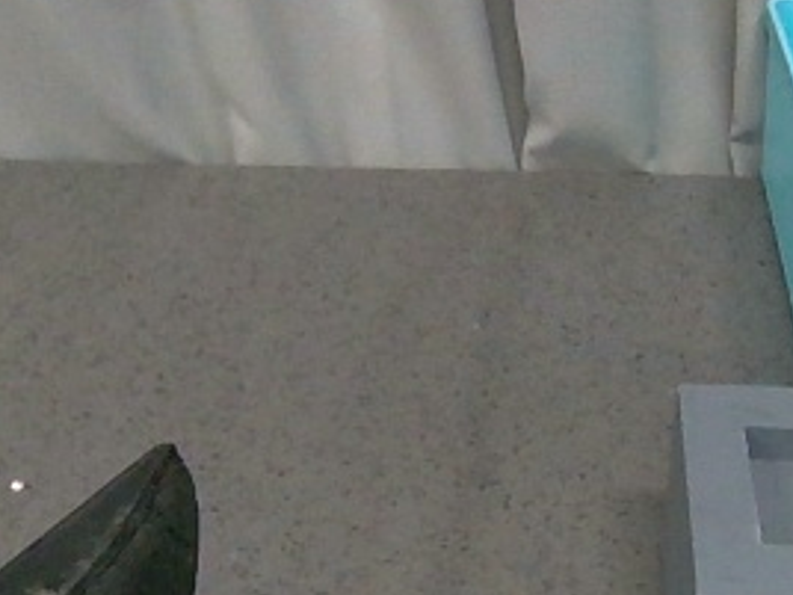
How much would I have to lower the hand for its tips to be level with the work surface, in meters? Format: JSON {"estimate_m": 0.266}
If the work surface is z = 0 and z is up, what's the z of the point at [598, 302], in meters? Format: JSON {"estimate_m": 0.000}
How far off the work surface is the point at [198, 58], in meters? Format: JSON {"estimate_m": 0.065}
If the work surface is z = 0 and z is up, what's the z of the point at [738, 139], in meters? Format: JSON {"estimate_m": 0.019}
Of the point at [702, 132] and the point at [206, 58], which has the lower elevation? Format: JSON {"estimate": "point at [702, 132]"}
